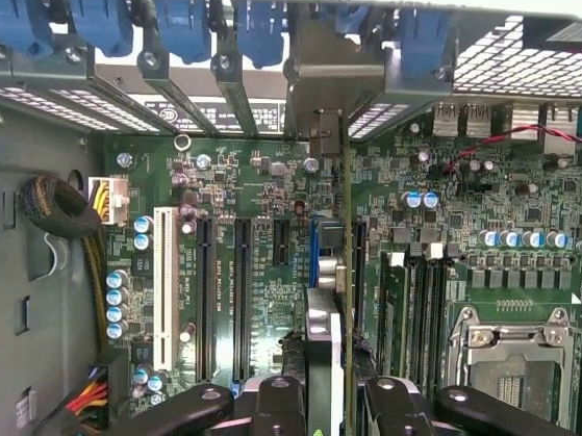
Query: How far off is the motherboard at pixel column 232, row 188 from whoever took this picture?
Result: 0.225 metres
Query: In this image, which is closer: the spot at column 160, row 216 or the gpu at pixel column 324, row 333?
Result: the gpu at pixel column 324, row 333
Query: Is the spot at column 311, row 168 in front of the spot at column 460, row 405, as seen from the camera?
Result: no
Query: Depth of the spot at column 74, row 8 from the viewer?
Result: 0.100 metres
